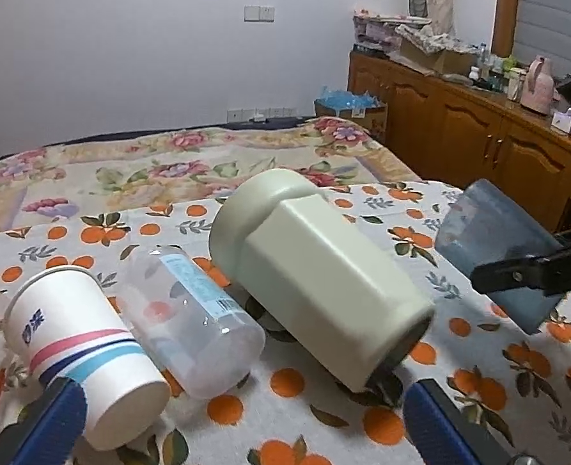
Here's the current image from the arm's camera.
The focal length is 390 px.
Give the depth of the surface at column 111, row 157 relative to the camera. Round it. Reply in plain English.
About 1.1m from the camera.
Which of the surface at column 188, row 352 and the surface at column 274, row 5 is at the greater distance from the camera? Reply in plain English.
Looks like the surface at column 274, row 5.
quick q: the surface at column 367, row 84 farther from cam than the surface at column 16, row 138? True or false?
true
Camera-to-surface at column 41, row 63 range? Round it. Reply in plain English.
Maybe 1.6m.
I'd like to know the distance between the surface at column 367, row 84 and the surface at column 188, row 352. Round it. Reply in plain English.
2.2m or so.
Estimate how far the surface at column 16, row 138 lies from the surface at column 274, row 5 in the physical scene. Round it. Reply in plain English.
approx 1.6m
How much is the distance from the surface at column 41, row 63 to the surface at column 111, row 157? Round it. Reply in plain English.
Around 1.1m, point to point.
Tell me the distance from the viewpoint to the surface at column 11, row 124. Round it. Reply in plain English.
1.7m or so.
